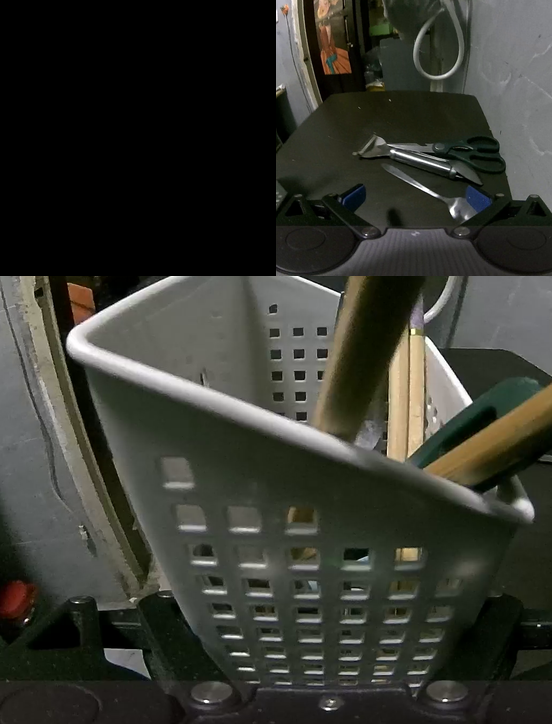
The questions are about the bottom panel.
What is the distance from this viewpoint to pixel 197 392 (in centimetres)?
6.4

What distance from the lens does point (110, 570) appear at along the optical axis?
110.7cm

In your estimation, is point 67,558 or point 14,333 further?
point 67,558

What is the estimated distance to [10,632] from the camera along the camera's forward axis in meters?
0.946

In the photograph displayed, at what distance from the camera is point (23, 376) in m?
0.720

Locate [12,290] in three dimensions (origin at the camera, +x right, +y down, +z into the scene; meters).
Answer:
(-0.552, -0.406, 0.609)

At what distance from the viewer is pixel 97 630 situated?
3.40 inches

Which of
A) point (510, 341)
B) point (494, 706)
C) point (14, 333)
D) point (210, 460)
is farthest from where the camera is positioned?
point (14, 333)

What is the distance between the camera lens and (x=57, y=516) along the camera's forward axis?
0.955m

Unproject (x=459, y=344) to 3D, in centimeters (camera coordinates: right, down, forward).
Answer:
(35.7, -31.1, 70.2)

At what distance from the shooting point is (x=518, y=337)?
0.513 metres

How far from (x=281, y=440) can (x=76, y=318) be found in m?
1.696

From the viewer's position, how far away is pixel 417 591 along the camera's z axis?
0.081 m

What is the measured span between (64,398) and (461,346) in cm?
85.0

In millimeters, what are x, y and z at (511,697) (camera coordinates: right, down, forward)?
(36, 32, 50)

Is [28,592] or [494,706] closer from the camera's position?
[494,706]

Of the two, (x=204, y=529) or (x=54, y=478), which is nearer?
(x=204, y=529)

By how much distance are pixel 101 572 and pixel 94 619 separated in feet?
3.745

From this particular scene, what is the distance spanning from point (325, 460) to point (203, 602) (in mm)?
50

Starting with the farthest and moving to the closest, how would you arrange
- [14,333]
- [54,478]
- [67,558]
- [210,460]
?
[67,558] → [54,478] → [14,333] → [210,460]

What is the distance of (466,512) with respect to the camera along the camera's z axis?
0.211ft

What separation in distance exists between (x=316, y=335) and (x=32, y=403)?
32.62 inches
